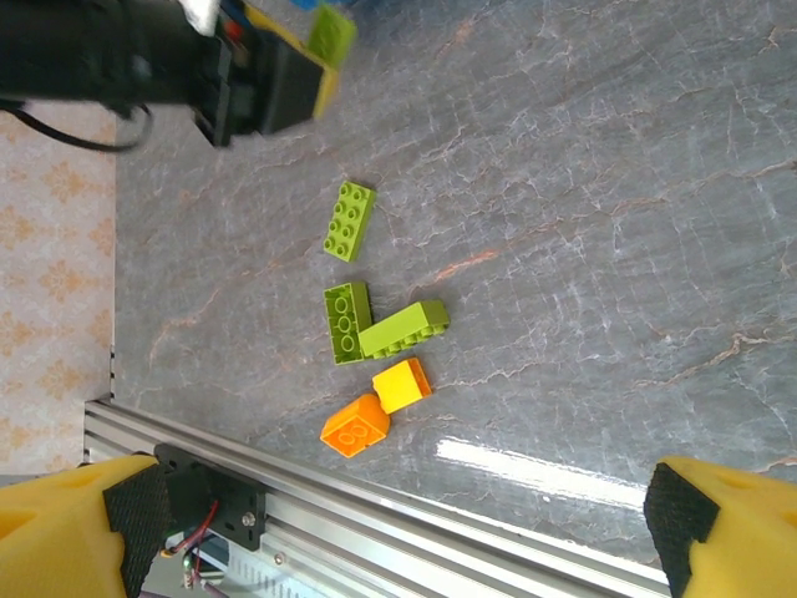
1. Viewing this photo on a small screen that starts at the top and scrolls down, which of the lime-green brick at (346, 305) or the rectangular orange plastic brick at (361, 424) comes into view last? Answer in JSON.
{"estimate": "the rectangular orange plastic brick"}
2. Suppose the image is mirrored top-to-bottom; is the rectangular orange plastic brick at (361, 424) then positioned lower in it than the green brick at (421, 320)? Answer in JSON.
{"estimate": "no"}
